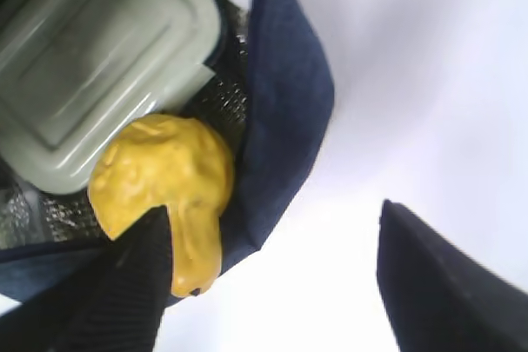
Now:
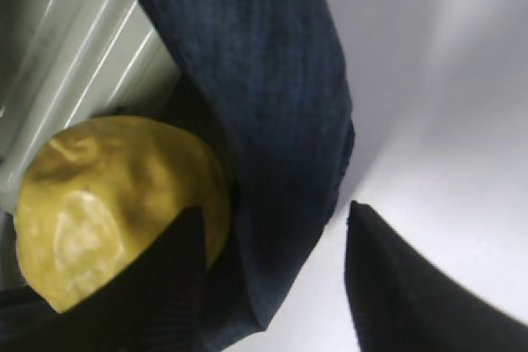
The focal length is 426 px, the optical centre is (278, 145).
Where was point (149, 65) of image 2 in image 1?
[192, 86]
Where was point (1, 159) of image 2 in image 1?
[53, 147]
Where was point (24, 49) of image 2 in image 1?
[93, 68]
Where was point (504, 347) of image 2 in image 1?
on the gripper
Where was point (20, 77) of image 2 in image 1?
[85, 87]
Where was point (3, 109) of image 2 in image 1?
[63, 110]
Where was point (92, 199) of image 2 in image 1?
[179, 160]
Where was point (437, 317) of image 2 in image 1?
on the gripper
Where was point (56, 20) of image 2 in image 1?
[127, 50]
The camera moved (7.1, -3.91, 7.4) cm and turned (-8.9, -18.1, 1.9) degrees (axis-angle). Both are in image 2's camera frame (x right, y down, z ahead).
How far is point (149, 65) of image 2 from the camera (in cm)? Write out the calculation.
Match in image 1: (192, 86)
Lens distortion: small
With the camera's turn undone = (192, 86) rotated by (8.9, 18.1, -1.9) degrees = (325, 18)
Disparity in x = 325 - 149 = 176 px
Pixels from centre = 325 - 278 = 47 px
Depth = (focal length * move right - pixels from centre * move ahead) / disparity = (426 * 7.1 - 47 * 7.4) / 176 = (3024.6 - 347.8) / 176 = 2676.8 / 176 = 15.2 cm
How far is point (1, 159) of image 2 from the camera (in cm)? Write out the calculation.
Match in image 1: (53, 147)
Lens distortion: small
With the camera's turn undone = (53, 147) rotated by (8.9, 18.1, -1.9) degrees = (203, 88)
Disparity in x = 203 - 1 = 202 px
Pixels from centre = 203 - 278 = -75 px
Depth = (focal length * move right - pixels from centre * move ahead) / disparity = (426 * 7.1 - (-75) * 7.4) / 202 = (3024.6 - (-555)) / 202 = 3579.6 / 202 = 17.7 cm
